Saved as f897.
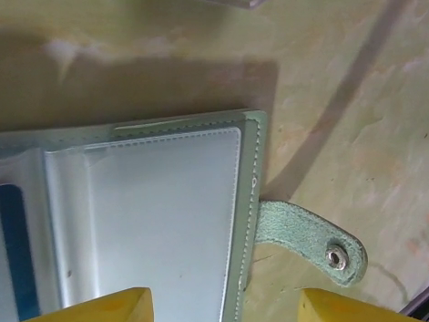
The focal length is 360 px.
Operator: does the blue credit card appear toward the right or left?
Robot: left
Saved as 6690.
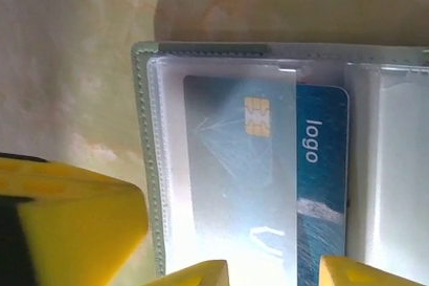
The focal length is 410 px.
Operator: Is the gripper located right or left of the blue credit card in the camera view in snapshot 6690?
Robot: left
